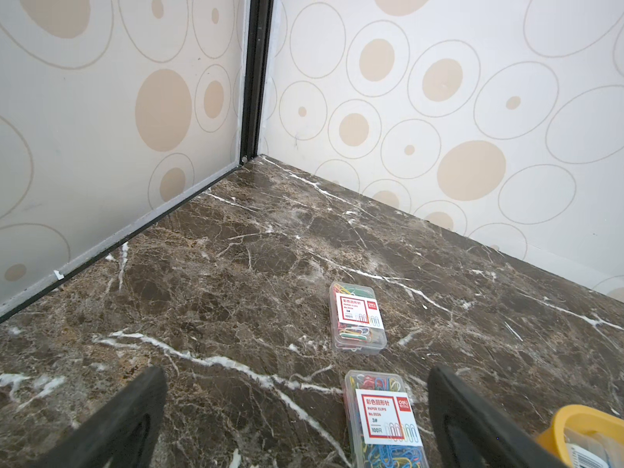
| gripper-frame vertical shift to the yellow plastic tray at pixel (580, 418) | Down by 119 millimetres |
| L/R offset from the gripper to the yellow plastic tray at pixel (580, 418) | Right by 217 millimetres |
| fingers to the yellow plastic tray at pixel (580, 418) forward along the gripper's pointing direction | 55 millimetres |
